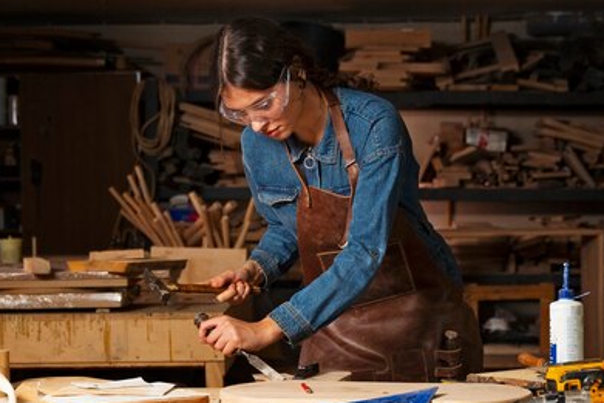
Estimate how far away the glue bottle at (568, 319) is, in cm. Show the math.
Edge pixels: (567, 261), (566, 363)
True size ≈ 25.0 cm
Apparent size = √((567 − 566)² + (363 − 261)²) = 102 px
Focal length ≈ 1290 px
Distance = focal length × true size ÷ apparent size = 1290 × 25.0 ÷ 102 = 316.2 cm
